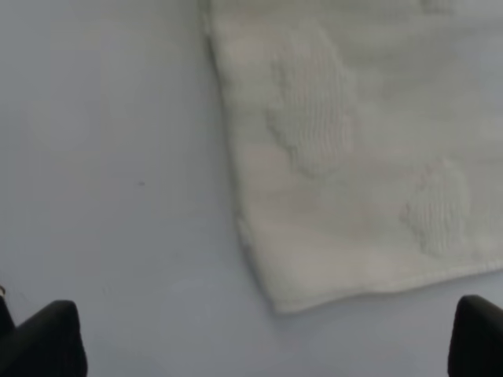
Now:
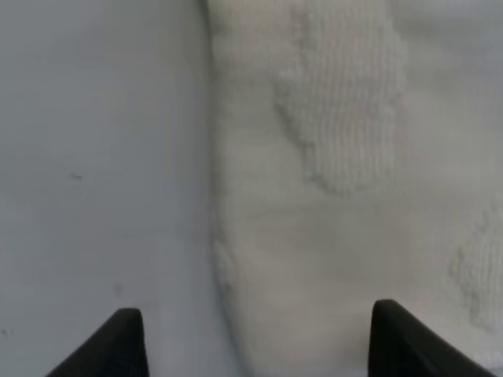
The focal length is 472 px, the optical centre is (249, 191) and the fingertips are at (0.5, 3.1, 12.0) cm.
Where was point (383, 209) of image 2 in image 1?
[348, 182]
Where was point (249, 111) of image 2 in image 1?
[250, 132]
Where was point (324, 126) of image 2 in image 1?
[302, 134]
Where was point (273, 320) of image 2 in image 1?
[282, 264]
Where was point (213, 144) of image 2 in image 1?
[229, 155]
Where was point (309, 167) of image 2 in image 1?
[294, 162]
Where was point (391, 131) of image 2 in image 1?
[349, 131]
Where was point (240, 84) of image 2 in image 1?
[243, 116]
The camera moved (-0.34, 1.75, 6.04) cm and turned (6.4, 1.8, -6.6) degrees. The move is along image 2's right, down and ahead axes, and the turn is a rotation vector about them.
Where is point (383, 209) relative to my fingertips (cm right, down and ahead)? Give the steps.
In image 1: (348, 182)
Lens distortion: small
With the camera's turn undone = (348, 182) rotated by (-6.4, -1.8, 6.6) degrees = (330, 245)
Shift in x = 330 − 383 = -53 px
Pixels from centre = 330 − 249 = 81 px
Depth = (focal length × move right − pixels from centre × move ahead) / shift = (472 × (-0.34) − 81 × 6.04) / (-53) = (-160.48 − 489.24) / (-53) = -649.72 / (-53) = 12.3 cm
Right of the camera = (x − centre x) × depth / focal length = (383 − 249) × 12.3 / 472 = 3.5 cm
Down from the camera = (y − centre y) × depth / focal length = (209 − 191) × 12.3 / 472 = 0.5 cm
From the fingertips = (right, down, depth) − fingertips = (3.5, 0.5, 12.3) − (0.5, 3.1, 12.0) = (3.0, -2.6, 0.3) cm
Between the fingers? no
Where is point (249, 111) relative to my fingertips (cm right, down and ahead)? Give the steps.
In image 1: (250, 132)
Lens distortion: small
With the camera's turn undone = (250, 132) rotated by (-6.4, -1.8, 6.6) degrees = (239, 185)
Shift in y = 185 − 111 = 74 px
Pixels from centre = 185 − 191 = -6 px
Depth = (focal length × move down − pixels from centre × move ahead) / shift = (472 × 1.75 − (-6) × 6.04) / 74 = (826 − (-36.24)) / 74 = 862.24 / 74 = 11.7 cm
Right of the camera = (x − centre x) × depth / focal length = (249 − 249) × 11.7 / 472 = 0.0 cm
Down from the camera = (y − centre y) × depth / focal length = (111 − 191) × 11.7 / 472 = -2.0 cm
From the fingertips = (right, down, depth) − fingertips = (0.0, -2.0, 11.7) − (0.5, 3.1, 12.0) = (-0.5, -5.1, -0.3) cm
Between the fingers? no
